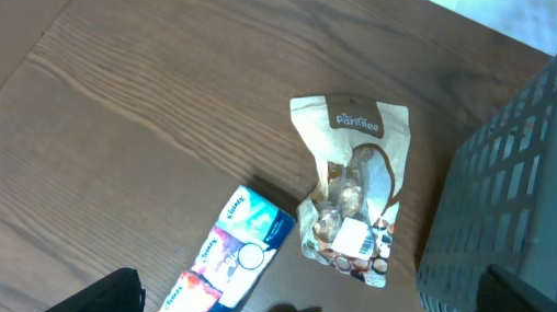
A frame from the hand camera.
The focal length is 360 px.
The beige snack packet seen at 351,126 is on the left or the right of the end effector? right
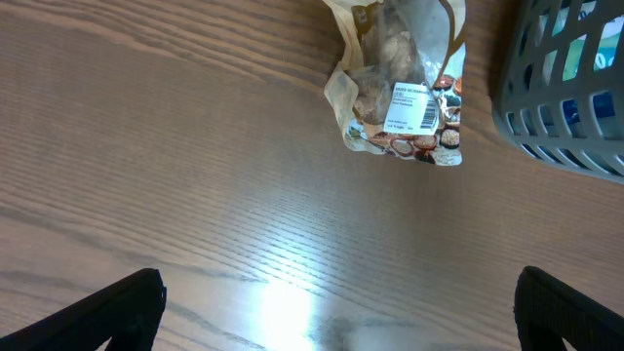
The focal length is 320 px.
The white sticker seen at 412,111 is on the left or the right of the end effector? right
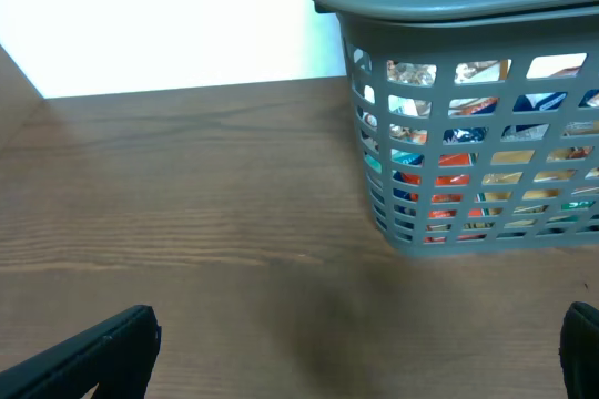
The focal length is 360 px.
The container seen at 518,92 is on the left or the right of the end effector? right
